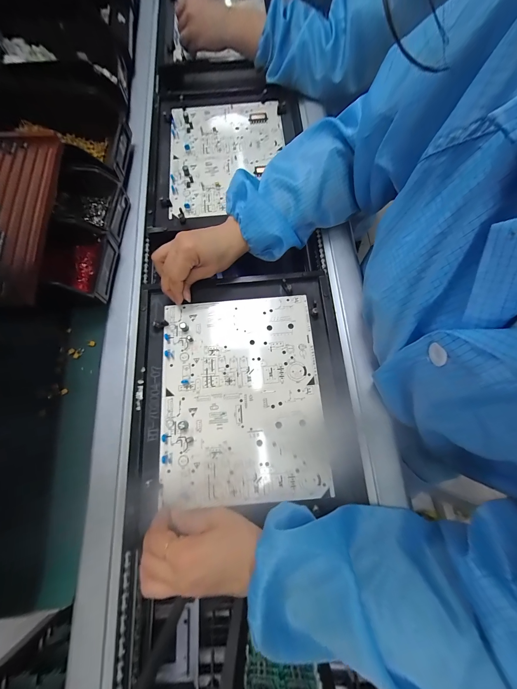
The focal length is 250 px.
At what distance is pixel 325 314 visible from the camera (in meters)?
0.37

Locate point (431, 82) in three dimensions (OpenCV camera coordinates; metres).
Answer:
(0.137, -0.209, 0.200)

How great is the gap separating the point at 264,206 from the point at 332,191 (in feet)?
0.31

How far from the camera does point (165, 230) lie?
40.0 centimetres

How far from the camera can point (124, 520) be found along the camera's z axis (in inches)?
11.53

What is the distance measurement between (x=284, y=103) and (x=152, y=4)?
37.0cm

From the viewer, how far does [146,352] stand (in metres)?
0.35

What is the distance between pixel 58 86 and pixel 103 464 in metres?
0.55

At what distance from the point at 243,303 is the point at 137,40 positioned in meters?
0.57

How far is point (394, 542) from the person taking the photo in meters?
0.24

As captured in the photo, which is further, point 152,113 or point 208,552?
point 152,113

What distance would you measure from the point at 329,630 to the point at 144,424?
27.0 cm

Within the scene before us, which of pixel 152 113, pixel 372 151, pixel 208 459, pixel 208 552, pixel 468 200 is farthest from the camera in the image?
pixel 152 113

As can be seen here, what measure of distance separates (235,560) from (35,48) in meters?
0.85

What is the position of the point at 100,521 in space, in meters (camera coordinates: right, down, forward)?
(-0.186, 0.208, 0.297)

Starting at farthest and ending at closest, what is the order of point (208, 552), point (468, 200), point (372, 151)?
1. point (372, 151)
2. point (208, 552)
3. point (468, 200)

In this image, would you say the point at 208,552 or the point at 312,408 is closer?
the point at 208,552

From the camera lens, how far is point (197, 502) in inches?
11.72

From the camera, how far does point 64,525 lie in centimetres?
31.3

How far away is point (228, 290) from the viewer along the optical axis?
373 millimetres

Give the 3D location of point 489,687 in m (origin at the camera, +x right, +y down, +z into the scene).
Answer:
(0.163, 0.242, 0.178)

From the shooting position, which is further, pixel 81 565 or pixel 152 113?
pixel 152 113

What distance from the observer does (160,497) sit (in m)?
0.30
